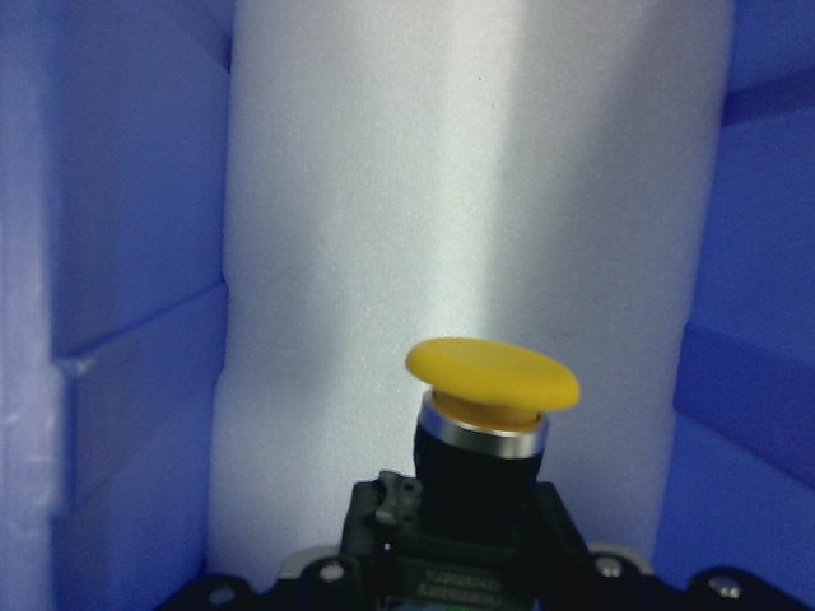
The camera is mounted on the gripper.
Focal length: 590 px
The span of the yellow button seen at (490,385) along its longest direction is 41 millimeters.
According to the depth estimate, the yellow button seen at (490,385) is 135 millimeters from the camera.
